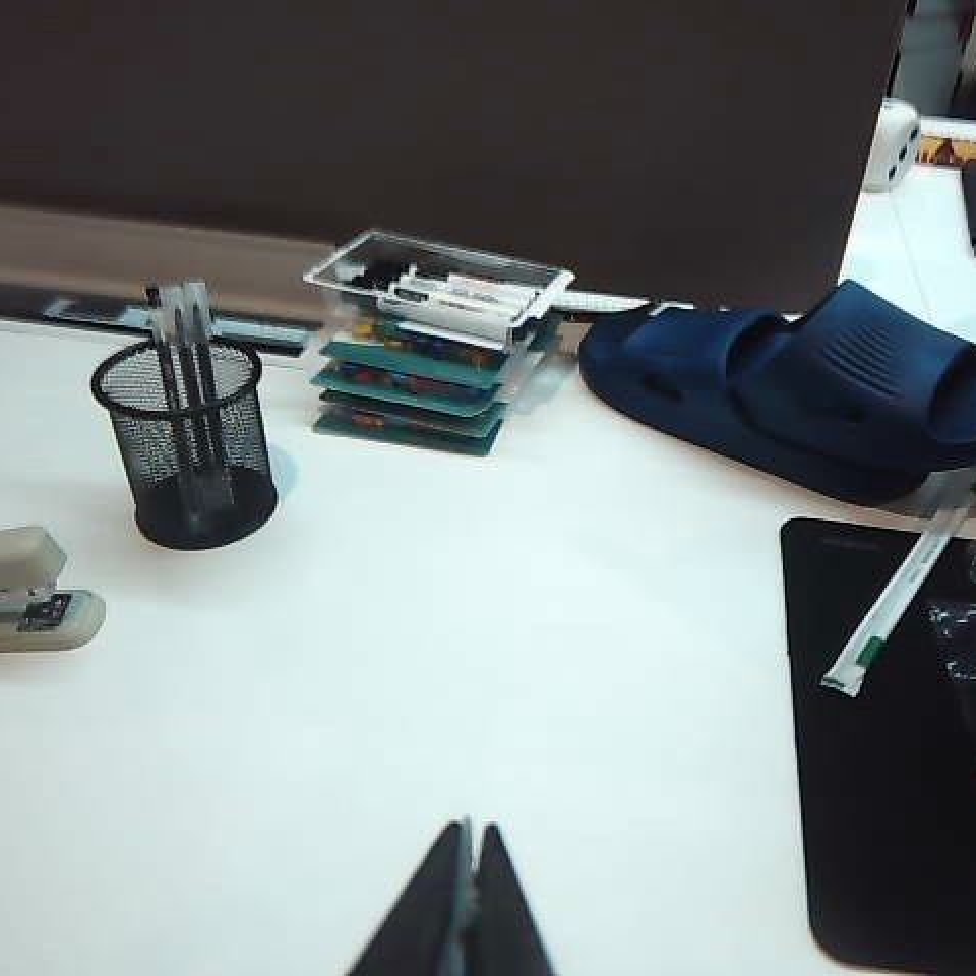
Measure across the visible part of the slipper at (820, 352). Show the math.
Physical span ≈ 13.6 cm
Edge pixels: (773, 474), (848, 281)
Span in the image = √((848 − 773)² + (474 − 281)²) = 207 px
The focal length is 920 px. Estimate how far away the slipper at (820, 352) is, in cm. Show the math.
Distance from the camera = focal length × physical span ÷ span in the image = 920 × 13.6 ÷ 207 = 60.4 cm
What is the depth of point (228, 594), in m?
0.525
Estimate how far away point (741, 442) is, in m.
0.639
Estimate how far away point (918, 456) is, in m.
0.574
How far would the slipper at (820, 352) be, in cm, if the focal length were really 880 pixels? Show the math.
Distance from the camera = focal length × physical span ÷ span in the image = 880 × 13.6 ÷ 207 = 57.8 cm
